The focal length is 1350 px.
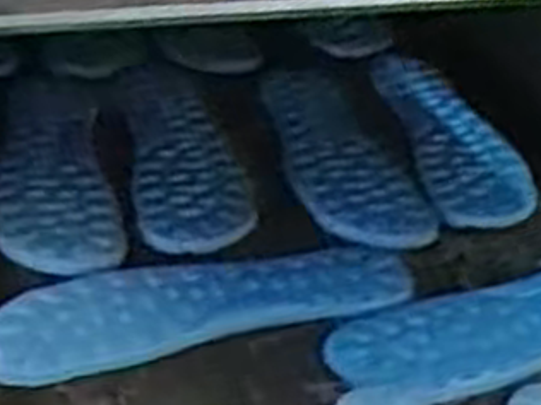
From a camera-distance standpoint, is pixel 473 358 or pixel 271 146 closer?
pixel 473 358

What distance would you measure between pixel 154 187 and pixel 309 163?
0.115m

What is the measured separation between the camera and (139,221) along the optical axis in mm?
887

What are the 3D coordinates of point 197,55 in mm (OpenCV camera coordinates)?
(-57, -116, 1070)

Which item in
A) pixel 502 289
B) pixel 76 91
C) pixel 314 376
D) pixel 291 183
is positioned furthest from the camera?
pixel 76 91

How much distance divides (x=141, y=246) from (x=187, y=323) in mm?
89

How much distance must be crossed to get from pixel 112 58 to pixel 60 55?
1.52 inches

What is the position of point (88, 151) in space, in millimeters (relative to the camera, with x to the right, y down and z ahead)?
(-126, -36, 949)

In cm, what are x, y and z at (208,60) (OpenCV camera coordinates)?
(-4.9, -11.3, 107.4)

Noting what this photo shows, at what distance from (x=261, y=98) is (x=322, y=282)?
247mm

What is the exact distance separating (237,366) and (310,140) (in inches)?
10.22

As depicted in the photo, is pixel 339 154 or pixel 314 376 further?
pixel 339 154

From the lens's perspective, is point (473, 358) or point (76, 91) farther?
point (76, 91)

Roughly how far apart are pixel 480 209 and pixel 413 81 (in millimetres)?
198

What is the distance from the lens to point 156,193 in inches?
35.83

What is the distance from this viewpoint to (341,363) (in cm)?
77.6

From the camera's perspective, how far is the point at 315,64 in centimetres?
110.1

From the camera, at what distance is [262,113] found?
1.020 m

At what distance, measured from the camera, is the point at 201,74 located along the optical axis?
1.062 metres

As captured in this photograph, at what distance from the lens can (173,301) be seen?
81.0 centimetres

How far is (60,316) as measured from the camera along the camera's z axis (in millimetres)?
785

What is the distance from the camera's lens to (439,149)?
3.242 ft

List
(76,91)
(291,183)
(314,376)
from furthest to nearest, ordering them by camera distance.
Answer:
(76,91) > (291,183) > (314,376)
